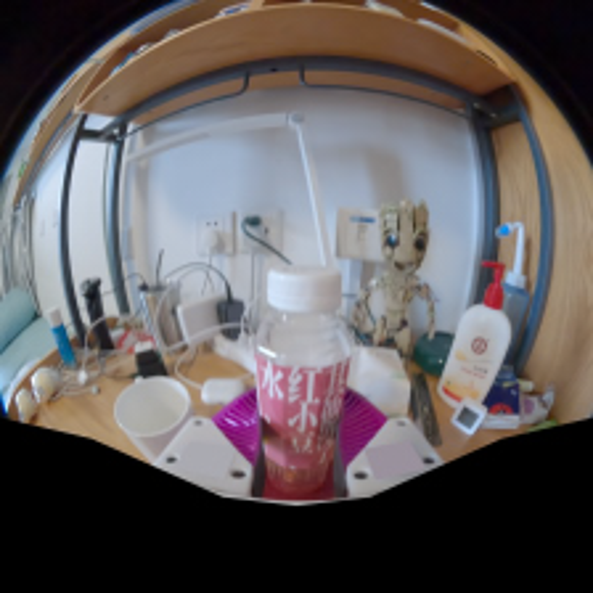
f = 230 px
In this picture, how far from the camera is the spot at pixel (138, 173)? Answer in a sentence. The spot at pixel (138, 173) sits about 15.6 inches away.
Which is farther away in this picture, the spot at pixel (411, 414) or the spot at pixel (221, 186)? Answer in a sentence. The farther one is the spot at pixel (221, 186).
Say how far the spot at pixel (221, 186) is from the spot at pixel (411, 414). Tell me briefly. Close to 19.2 inches.
